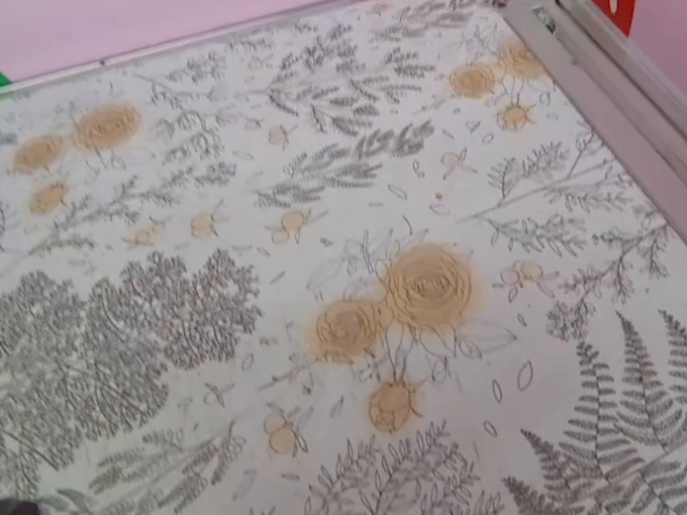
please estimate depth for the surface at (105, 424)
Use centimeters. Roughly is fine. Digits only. 30
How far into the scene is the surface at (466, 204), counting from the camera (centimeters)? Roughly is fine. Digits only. 34
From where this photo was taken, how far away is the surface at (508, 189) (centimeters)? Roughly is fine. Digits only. 34
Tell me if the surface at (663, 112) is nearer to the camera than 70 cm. Yes
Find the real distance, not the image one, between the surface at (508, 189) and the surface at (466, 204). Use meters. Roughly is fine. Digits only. 0.02
